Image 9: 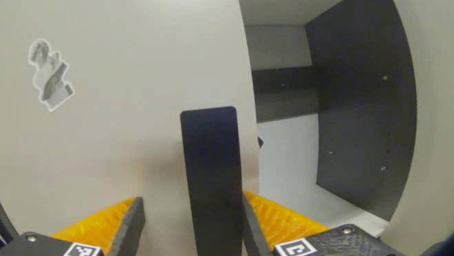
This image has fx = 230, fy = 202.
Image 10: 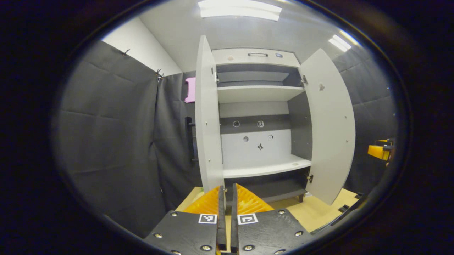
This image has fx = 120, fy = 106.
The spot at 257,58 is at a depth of 0.52 m.
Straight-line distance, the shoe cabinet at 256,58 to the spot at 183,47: 2.35 m.
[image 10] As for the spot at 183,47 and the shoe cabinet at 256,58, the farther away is the spot at 183,47.
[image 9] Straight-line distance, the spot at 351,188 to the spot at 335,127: 0.15 m.
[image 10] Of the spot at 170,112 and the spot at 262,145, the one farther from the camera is the spot at 170,112.
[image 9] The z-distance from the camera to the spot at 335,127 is 0.43 m.
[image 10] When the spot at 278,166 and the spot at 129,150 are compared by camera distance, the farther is the spot at 129,150.
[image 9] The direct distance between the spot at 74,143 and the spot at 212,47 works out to 0.13 m.
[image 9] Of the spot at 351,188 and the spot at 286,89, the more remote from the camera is the spot at 286,89.
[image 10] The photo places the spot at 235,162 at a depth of 0.80 m.
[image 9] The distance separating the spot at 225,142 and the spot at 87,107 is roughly 0.10 m.
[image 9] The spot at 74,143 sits 0.14 m from the camera.
